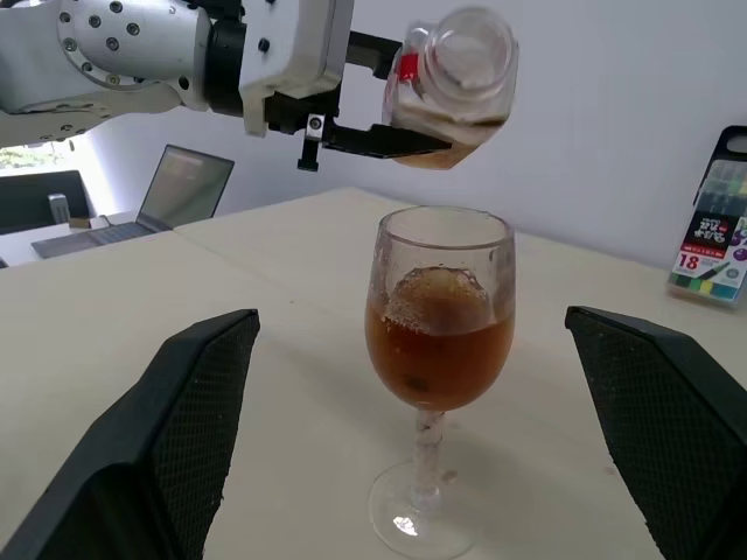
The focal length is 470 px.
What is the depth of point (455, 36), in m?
0.187
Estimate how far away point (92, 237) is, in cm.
94.8
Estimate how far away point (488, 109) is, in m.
0.201
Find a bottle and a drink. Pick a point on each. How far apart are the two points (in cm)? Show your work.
Bottle: at (452, 78), depth ≈ 19.4 cm
Drink: at (439, 343), depth ≈ 18.5 cm
Difference in the image plane ≈ 11.0 cm
Depth difference = 19.4 - 18.5 = 0.9 cm
Total distance = √(difference in the image plane² + depth difference²) = √(11.0² + 0.9²) = 11.0 cm
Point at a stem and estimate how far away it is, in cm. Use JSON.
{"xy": [428, 425], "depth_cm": 23.7}
